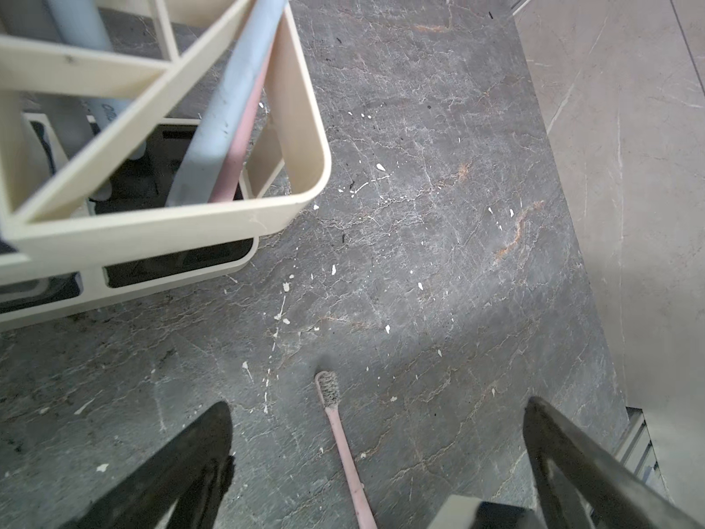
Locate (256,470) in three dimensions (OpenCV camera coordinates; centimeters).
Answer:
(-5.2, 10.6, 17.3)

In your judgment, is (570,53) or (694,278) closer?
(694,278)

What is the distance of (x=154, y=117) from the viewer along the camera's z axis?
0.266ft

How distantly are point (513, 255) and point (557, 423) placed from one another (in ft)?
1.005

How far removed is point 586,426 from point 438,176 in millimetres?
351

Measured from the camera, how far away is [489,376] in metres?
0.283

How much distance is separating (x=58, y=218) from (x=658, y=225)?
24.97 inches

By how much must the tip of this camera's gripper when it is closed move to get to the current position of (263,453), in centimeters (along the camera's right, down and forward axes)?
(-5.8, 5.2, 7.9)

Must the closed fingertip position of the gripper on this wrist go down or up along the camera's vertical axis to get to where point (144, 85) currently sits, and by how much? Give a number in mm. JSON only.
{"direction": "up", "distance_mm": 90}

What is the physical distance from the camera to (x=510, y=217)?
357mm

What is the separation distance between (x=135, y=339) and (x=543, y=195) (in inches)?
19.37

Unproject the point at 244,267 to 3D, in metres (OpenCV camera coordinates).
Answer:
(-0.065, 0.001, 0.189)

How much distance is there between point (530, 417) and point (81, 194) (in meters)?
0.133

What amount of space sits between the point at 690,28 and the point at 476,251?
44.9 centimetres

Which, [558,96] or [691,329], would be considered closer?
[691,329]

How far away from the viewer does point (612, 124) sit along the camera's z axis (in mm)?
442

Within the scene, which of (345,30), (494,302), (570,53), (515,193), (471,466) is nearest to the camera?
(471,466)

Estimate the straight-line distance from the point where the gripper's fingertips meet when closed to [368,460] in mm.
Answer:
134

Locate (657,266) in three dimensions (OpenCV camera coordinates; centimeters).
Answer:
(47.4, 0.3, 41.7)

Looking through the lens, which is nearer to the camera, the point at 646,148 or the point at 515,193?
the point at 515,193

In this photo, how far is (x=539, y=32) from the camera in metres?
0.513

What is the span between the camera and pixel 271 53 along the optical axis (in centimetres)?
10.7

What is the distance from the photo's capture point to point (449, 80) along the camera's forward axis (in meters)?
0.345

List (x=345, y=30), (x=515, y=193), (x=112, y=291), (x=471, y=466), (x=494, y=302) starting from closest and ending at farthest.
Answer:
1. (x=112, y=291)
2. (x=471, y=466)
3. (x=345, y=30)
4. (x=494, y=302)
5. (x=515, y=193)

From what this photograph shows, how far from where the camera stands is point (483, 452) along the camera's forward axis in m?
0.260

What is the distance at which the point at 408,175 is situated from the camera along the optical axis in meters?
0.278

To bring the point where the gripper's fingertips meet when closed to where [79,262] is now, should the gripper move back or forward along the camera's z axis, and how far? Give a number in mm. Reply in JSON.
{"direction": "back", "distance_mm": 18}
